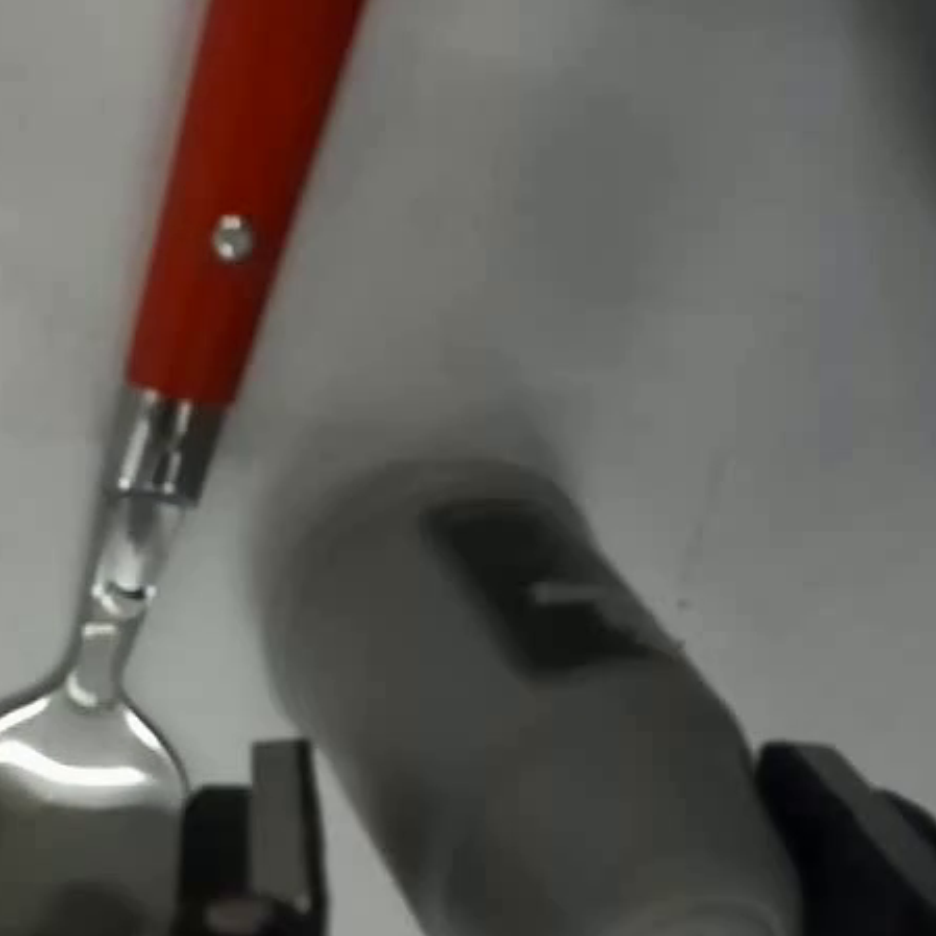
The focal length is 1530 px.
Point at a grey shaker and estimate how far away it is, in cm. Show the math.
Pixel: (526, 749)
Edges: (379, 856), (690, 663)
Size in the image = √((690 − 379)² + (856 − 663)²) = 366 px
Physical size ≈ 3.9 cm
Distance = focal length × physical size / size in the image = 1530 × 3.9 / 366 = 16.3 cm
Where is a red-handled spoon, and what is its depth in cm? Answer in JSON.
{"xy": [255, 161], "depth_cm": 16.3}
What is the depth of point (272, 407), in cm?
18.7
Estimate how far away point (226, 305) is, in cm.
17.1
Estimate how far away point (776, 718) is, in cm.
22.3
